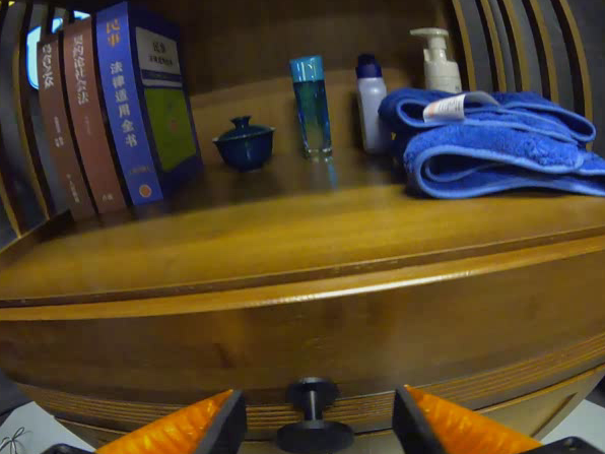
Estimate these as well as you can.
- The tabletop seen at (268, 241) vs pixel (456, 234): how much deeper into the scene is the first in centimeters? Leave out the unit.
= 2.7
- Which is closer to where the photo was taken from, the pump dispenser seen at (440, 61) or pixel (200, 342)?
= pixel (200, 342)
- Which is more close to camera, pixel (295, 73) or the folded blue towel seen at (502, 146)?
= folded blue towel seen at (502, 146)
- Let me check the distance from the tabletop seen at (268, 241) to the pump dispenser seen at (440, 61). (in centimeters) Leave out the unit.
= 33.7
